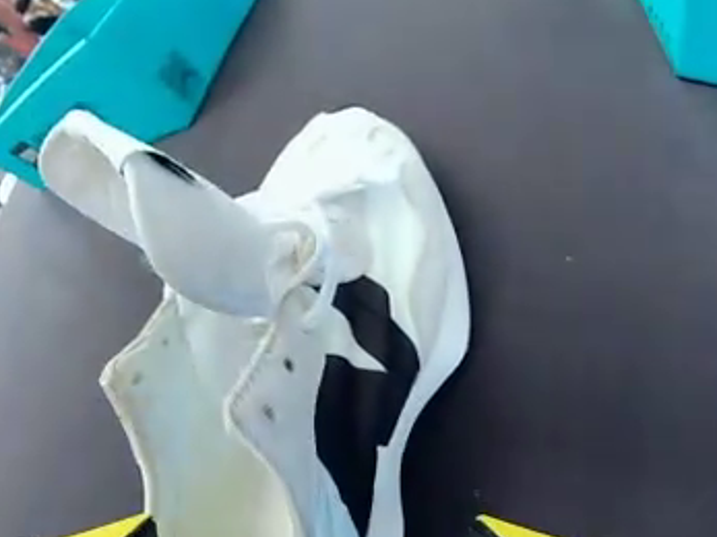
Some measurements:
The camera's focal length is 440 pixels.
What's the 3D distance the point at (x=602, y=180) to the point at (x=40, y=114)? Answer in a sentence. -> Going straight from the point at (x=602, y=180) to the point at (x=40, y=114) covers 20 inches.
Which one's further back, the point at (x=602, y=180) or the point at (x=40, y=114)? Answer in a sentence. -> Comparing the point at (x=602, y=180) with the point at (x=40, y=114), the object at greater depth is the point at (x=40, y=114).
distance the point at (x=492, y=81) and the point at (x=226, y=23)
Answer in a sentence. -> From the point at (x=492, y=81) to the point at (x=226, y=23) it is 13 inches.
depth of the point at (x=406, y=354)
Answer in a sentence. -> Along the camera's viewing axis, the point at (x=406, y=354) is 7 inches out.
Say whether the point at (x=492, y=81) is located less than 4.9 inches from the camera that shot this. -> no
